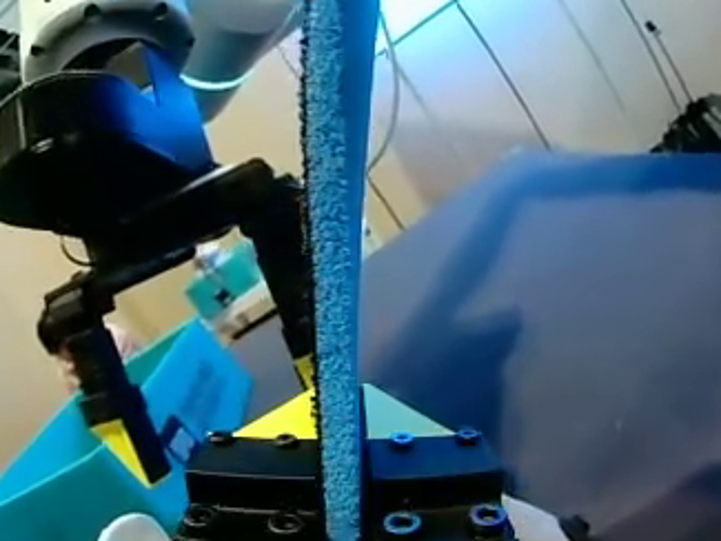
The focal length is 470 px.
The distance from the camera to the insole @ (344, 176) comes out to 0.06 meters.
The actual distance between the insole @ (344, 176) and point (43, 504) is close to 0.47 meters.
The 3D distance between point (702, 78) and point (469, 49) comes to 1.33 meters.
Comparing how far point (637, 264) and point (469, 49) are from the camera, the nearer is point (637, 264).
